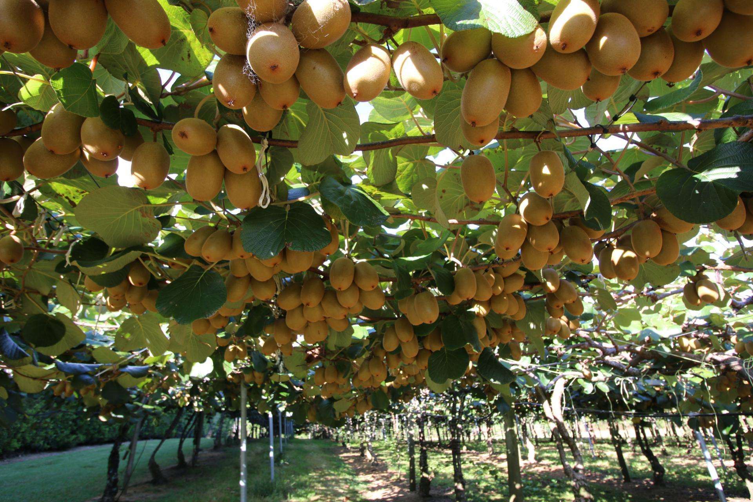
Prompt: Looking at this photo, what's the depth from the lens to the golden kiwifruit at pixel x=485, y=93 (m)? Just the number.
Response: 0.467

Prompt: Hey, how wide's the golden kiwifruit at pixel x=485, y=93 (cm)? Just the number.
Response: 4.2

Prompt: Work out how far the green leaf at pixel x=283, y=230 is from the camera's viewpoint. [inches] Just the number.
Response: 27.6

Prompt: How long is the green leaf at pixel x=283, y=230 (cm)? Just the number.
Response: 12.2

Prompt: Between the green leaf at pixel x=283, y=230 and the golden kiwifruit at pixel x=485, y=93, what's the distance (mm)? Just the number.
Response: 354

